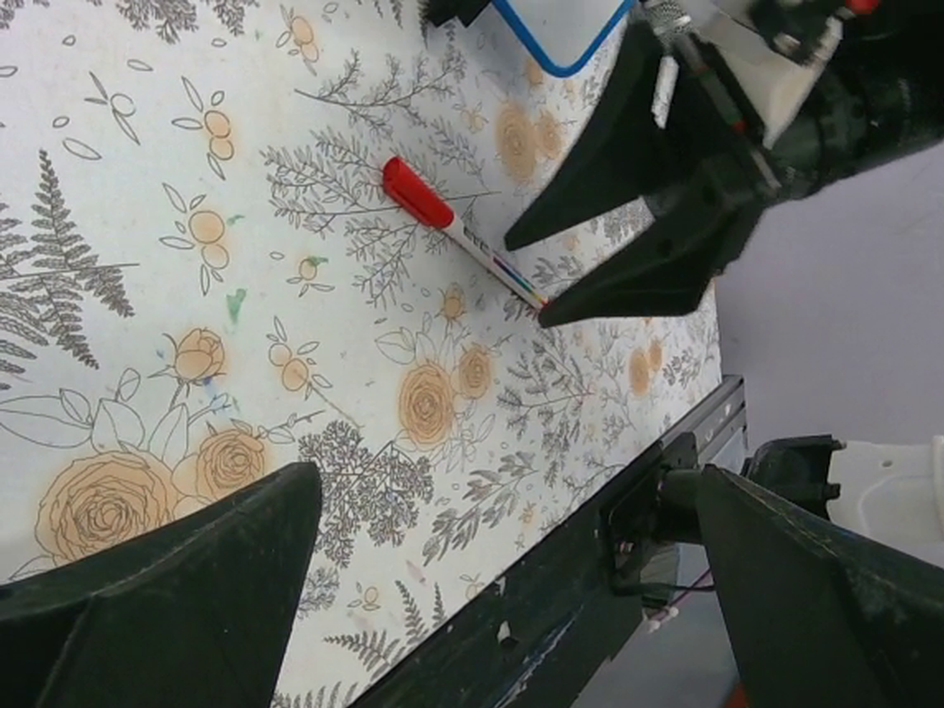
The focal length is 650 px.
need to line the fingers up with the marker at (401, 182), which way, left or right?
left
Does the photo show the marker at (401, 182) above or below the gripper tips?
Above
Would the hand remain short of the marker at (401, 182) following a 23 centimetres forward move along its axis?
No
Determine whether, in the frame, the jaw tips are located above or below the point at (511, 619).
Above
